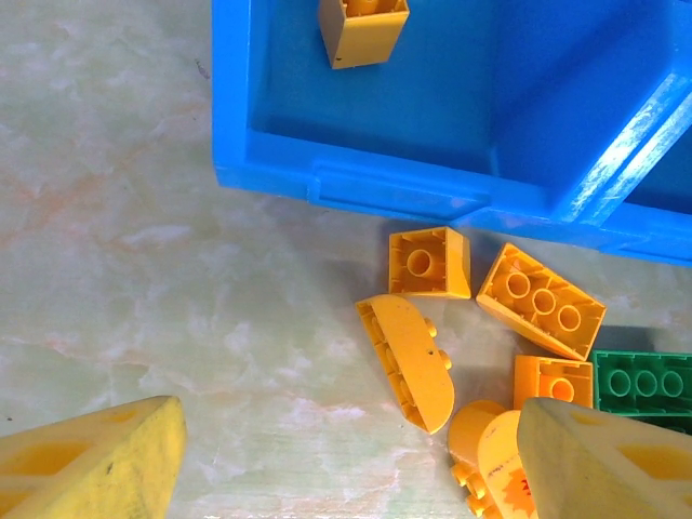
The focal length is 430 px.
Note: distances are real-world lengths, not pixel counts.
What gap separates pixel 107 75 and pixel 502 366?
0.25 m

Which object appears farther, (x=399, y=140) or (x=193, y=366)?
(x=399, y=140)

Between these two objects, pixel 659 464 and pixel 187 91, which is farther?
pixel 187 91

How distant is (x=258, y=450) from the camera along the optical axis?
19.5cm

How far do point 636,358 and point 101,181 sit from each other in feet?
0.93

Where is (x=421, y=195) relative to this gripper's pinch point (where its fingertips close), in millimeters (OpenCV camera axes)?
(30, -56, 79)

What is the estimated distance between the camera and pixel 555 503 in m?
0.08

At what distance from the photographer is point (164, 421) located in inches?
3.34

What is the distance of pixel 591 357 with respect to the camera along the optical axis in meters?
0.21

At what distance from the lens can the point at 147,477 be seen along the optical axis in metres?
0.08

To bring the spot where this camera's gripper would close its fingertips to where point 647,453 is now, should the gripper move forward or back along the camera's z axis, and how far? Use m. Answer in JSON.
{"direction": "back", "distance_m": 0.026}

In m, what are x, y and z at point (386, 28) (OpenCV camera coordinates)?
(0.020, -0.112, 0.205)

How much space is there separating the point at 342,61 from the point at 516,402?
0.653 ft

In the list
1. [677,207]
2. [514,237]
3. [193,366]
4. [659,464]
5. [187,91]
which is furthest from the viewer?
[677,207]

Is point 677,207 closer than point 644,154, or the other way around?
point 644,154

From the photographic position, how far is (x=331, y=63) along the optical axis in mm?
226

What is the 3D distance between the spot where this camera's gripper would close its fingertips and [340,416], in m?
0.12

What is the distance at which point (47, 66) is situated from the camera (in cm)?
20.3

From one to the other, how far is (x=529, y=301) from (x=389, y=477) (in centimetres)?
11.0

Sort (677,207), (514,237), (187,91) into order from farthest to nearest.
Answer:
(677,207)
(514,237)
(187,91)

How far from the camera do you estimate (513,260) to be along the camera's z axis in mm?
217

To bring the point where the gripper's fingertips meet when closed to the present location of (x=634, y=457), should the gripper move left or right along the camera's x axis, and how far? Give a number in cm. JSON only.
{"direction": "right", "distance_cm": 4.5}

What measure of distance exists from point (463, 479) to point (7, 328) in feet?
0.71

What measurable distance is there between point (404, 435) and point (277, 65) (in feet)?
0.66

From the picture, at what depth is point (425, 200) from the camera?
18.1 centimetres

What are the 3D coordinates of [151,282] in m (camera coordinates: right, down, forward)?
(-0.090, 0.011, 0.197)

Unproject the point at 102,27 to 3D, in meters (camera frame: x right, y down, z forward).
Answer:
(-0.123, -0.116, 0.212)
